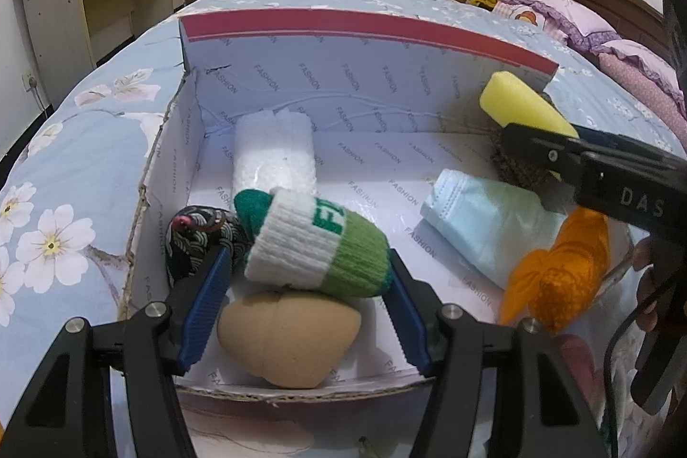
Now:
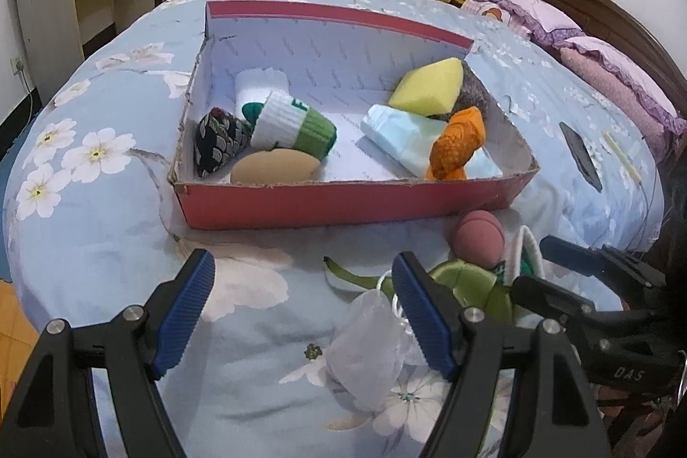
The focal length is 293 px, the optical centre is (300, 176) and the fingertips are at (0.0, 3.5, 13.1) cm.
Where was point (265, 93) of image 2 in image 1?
[274, 163]
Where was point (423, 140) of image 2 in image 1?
[505, 227]
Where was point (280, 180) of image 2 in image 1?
[290, 377]
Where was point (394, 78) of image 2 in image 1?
[457, 116]
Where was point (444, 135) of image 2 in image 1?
[562, 267]
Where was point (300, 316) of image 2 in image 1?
out of view
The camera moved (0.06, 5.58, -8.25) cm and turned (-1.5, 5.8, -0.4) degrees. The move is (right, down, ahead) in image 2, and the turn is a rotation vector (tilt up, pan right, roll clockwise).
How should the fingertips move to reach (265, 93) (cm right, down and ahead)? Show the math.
Same point in image 1: (274, 163)
Lens distortion: small
With the camera's turn undone = (274, 163) rotated by (1.5, -5.8, 0.4) degrees = (244, 155)
Disparity in y = 155 − 93 = 62 px
Pixels from centre = 155 − 176 = -21 px
Depth = (focal length × move down − pixels from centre × move ahead) ÷ disparity = (293 × 5.58 − (-21) × (-8.25)) ÷ 62 = (1634.94 − 173.25) ÷ 62 = 1461.69 ÷ 62 = 23.6 cm
Right of the camera ≈ -2.9 cm
Down from the camera ≈ -6.9 cm
From the fingertips = (right, down, depth) − fingertips = (-2.9, -6.9, 23.6) − (0.0, 3.5, 13.1) = (-2.9, -10.4, 10.5) cm
Would closing now pinch that exact spot? no
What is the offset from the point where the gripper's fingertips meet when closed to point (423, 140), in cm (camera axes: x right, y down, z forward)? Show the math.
Same point in image 1: (505, 227)
Lens distortion: too large to triangulate
Estimated depth ≈ 22.3 cm
Right of the camera ≈ 10.0 cm
Down from the camera ≈ -3.0 cm
From the fingertips = (right, down, depth) − fingertips = (10.0, -3.0, 22.3) − (0.0, 3.5, 13.1) = (10.0, -6.5, 9.2) cm
Would closing now pinch that exact spot? no
